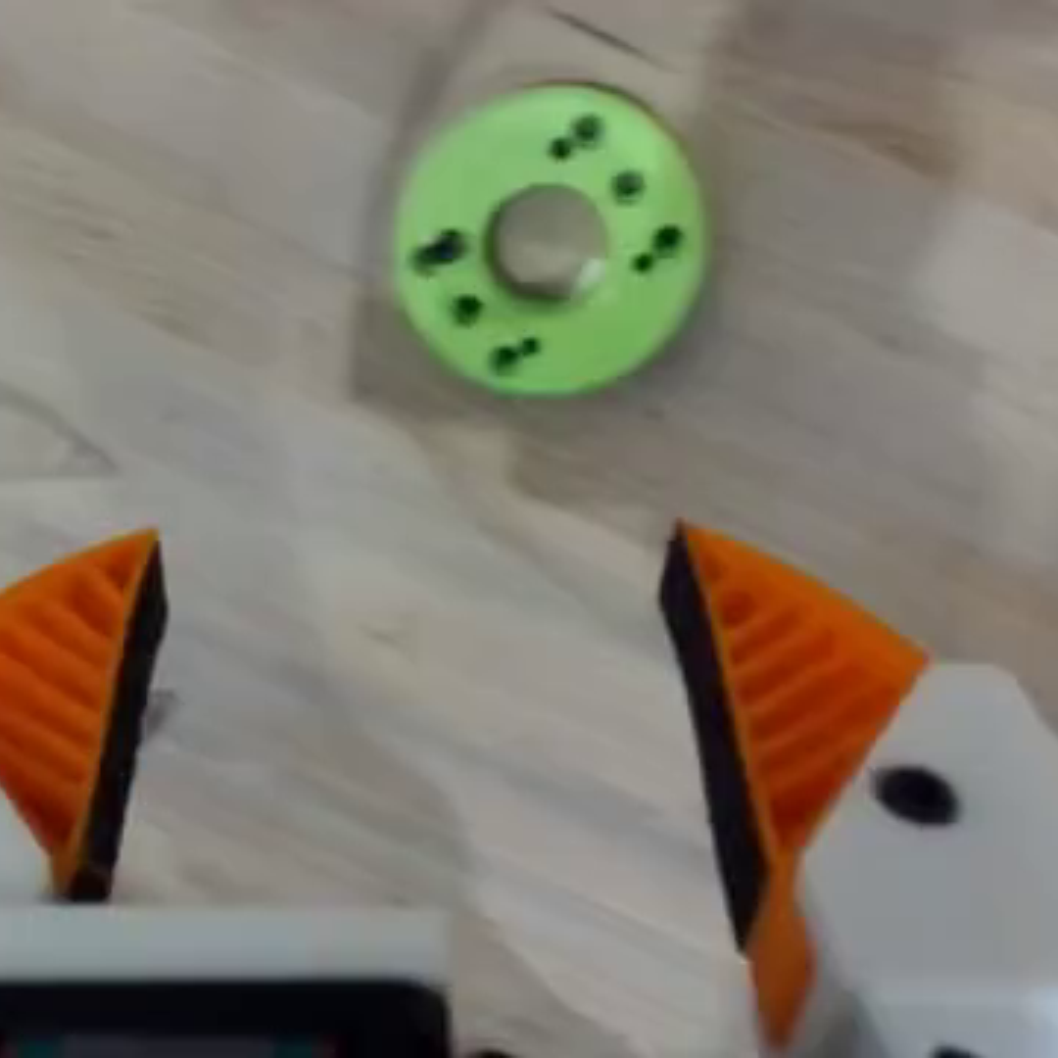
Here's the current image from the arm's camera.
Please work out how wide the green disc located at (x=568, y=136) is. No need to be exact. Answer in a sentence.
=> The true width of the green disc located at (x=568, y=136) is 9 centimetres.
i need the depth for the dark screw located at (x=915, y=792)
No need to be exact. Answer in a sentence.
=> The camera is separated from the dark screw located at (x=915, y=792) by 12 centimetres.
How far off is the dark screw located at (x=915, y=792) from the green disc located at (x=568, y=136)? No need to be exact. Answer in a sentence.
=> The vector from the green disc located at (x=568, y=136) to the dark screw located at (x=915, y=792) has a length of 22 centimetres.
